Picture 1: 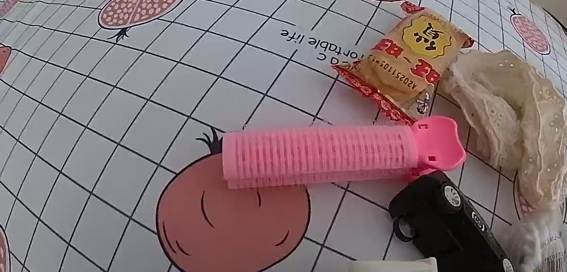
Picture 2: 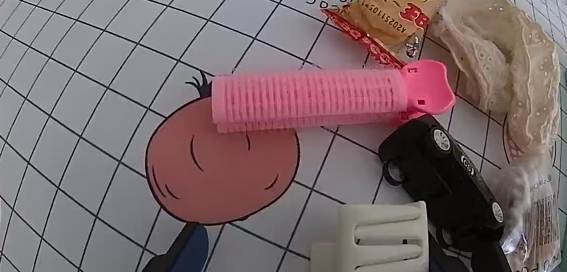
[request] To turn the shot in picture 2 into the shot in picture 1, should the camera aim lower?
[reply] No.
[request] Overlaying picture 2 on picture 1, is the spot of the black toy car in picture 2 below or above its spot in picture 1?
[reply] Above.
